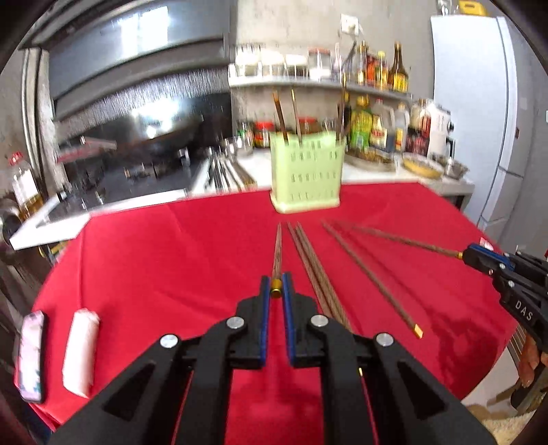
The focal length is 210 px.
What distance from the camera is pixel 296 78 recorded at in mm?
598

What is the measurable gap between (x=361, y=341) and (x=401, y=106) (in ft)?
3.531

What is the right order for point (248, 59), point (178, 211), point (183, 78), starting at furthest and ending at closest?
1. point (183, 78)
2. point (248, 59)
3. point (178, 211)

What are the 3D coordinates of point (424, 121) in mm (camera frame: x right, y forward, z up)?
(644, 635, 468)

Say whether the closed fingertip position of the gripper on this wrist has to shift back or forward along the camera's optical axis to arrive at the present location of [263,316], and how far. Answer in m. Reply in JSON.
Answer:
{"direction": "back", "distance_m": 0.046}

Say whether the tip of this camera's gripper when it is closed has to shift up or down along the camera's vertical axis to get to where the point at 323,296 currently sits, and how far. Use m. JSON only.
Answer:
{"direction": "down", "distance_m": 0.046}

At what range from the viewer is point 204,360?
0.186ft

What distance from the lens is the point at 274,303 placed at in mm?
243

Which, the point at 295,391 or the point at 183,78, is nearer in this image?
the point at 295,391

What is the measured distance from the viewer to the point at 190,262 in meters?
0.299

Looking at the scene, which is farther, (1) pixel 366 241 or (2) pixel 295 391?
(1) pixel 366 241

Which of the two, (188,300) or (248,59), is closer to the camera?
(188,300)

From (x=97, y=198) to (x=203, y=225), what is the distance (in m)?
0.473

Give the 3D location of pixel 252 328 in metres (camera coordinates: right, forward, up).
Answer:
(-0.008, 0.077, -0.039)

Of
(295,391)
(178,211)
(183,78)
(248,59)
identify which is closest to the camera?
(295,391)

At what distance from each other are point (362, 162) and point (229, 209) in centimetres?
45.9

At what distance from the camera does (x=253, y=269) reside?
0.289 metres

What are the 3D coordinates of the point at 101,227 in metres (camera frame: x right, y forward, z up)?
(-0.409, 0.378, 0.008)

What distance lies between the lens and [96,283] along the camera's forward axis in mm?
250

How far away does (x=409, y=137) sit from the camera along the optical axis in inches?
28.17

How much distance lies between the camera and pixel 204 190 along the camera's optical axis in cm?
50.8

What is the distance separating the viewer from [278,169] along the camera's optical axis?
37.3cm

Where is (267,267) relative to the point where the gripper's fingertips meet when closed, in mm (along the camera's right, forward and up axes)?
(-8, 161, -16)

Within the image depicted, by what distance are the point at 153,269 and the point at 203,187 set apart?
0.297m

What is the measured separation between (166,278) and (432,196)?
658mm

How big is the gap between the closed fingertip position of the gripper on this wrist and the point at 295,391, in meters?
0.122

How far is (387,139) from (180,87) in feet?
2.986
